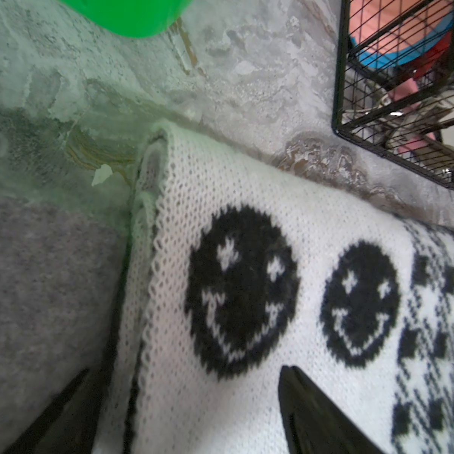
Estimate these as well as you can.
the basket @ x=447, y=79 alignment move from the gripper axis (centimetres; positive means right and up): [13.6, 9.4]
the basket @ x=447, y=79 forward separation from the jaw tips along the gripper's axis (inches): 3.6
